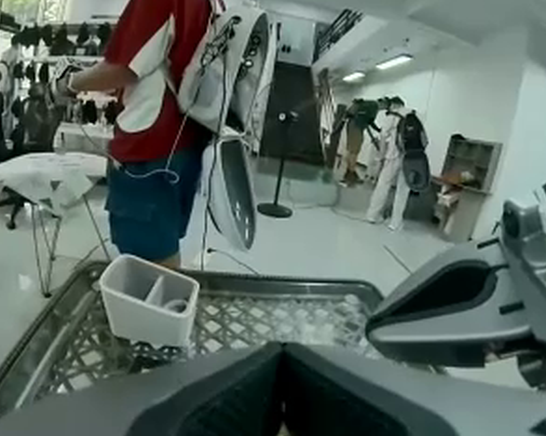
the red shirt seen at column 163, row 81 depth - 29.4 inches
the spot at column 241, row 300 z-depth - 20.2 inches
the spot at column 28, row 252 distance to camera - 59.1 inches
